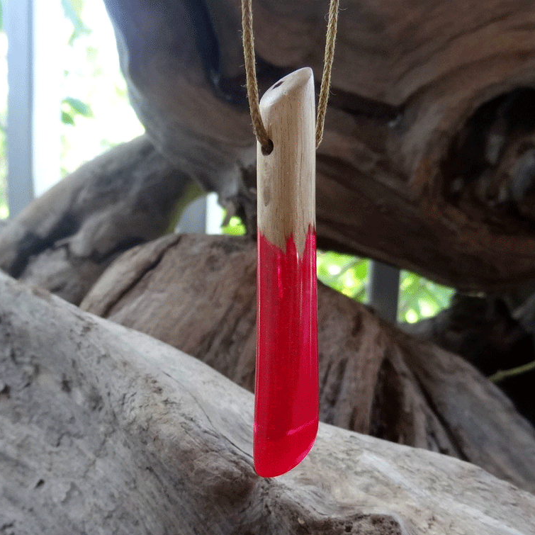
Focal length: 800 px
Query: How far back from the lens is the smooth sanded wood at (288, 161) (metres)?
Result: about 0.12 m
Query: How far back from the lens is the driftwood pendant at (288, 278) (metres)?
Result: about 0.13 m
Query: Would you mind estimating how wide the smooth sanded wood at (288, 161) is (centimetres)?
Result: about 1 cm
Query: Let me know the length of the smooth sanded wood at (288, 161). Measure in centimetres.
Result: about 3 cm
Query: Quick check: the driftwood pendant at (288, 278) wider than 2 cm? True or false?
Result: false
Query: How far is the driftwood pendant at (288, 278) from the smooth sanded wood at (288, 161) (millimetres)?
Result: about 18 mm
